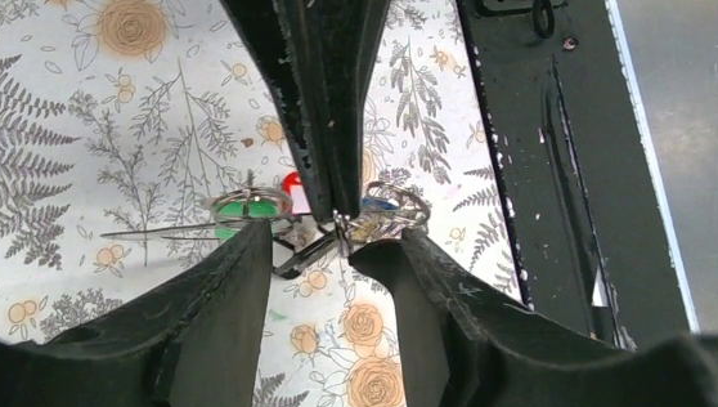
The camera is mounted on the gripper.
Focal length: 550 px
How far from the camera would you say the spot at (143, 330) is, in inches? The spot at (143, 330) sits about 3.1in away.
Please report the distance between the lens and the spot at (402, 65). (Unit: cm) 39.9cm, roughly.
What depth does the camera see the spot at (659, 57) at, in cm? The depth is 44.3cm.
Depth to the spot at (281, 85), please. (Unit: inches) About 4.5in.
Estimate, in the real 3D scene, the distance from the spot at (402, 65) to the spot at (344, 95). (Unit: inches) About 11.6in, straight-line.
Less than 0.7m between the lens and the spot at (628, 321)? Yep
